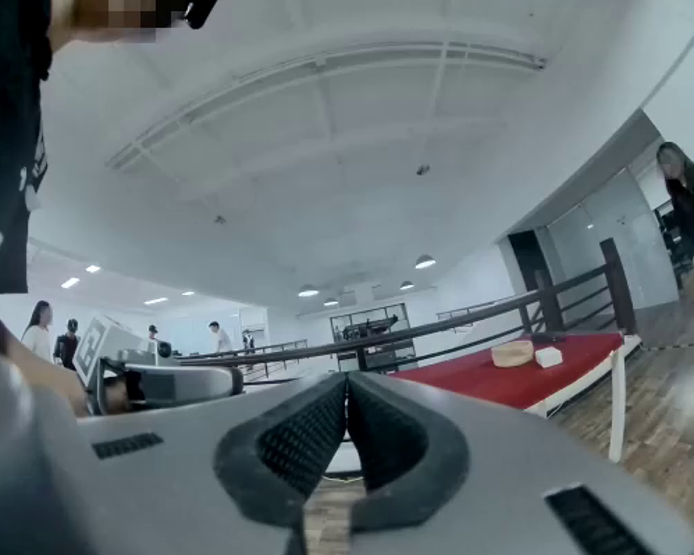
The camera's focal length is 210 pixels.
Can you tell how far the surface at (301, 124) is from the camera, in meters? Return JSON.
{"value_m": 2.441}

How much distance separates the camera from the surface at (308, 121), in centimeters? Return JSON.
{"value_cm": 242.2}

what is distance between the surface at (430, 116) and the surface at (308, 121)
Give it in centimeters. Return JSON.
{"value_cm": 180.5}

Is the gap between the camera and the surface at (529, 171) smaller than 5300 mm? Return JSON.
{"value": true}

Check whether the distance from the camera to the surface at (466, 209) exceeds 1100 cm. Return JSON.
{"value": false}

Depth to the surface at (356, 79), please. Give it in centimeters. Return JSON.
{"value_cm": 195.4}

